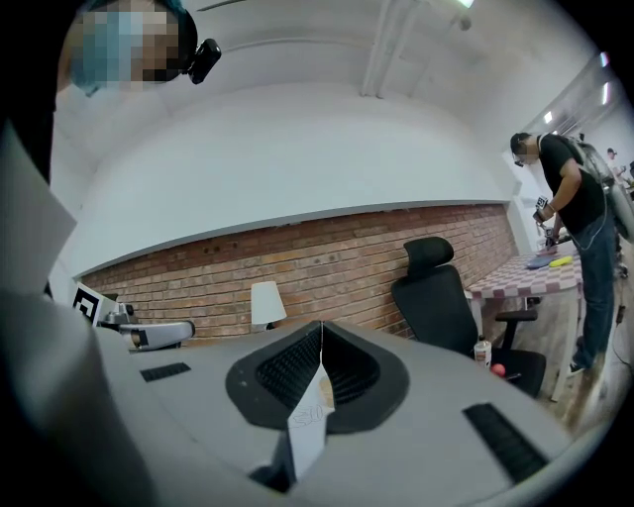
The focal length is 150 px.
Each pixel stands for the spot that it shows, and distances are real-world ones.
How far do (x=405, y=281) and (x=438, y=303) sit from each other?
0.228m

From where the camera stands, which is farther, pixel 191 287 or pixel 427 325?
pixel 191 287

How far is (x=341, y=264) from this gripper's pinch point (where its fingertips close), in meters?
0.729

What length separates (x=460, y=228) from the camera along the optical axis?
3.229 ft

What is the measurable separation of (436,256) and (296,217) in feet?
2.537

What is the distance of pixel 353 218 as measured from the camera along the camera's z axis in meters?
0.901

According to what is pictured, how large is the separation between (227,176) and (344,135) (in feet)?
2.721

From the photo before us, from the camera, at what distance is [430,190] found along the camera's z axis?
0.857m

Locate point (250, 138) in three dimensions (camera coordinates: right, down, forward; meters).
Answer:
(-0.485, -0.766, 0.828)

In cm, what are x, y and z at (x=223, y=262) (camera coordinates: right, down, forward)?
(-55.9, 7.4, 76.7)

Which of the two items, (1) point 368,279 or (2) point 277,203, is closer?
(2) point 277,203

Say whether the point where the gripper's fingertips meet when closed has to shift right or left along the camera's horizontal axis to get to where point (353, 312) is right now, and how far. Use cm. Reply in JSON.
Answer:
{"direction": "right", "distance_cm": 18.0}

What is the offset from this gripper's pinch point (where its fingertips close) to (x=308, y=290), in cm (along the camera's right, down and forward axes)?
(-5.9, 16.2, 66.8)

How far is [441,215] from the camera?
988 mm

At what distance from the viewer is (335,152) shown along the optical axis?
0.855 meters

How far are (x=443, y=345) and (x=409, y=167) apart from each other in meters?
1.116

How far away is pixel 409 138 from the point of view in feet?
3.246

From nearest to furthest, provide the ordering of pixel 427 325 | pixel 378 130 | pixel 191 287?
pixel 427 325, pixel 191 287, pixel 378 130

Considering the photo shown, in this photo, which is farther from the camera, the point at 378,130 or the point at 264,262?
the point at 378,130

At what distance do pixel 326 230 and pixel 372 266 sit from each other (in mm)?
344

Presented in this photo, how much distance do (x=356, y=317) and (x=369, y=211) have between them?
61.1 cm

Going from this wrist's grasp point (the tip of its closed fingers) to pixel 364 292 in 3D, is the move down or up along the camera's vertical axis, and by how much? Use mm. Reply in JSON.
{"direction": "down", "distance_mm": 184}

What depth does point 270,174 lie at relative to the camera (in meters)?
0.769

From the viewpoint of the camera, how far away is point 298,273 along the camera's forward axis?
793mm

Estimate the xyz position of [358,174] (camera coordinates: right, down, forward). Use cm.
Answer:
(21.9, -44.6, 82.0)

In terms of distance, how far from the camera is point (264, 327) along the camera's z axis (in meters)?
0.704

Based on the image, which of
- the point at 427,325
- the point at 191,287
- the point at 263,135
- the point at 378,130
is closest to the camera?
the point at 427,325
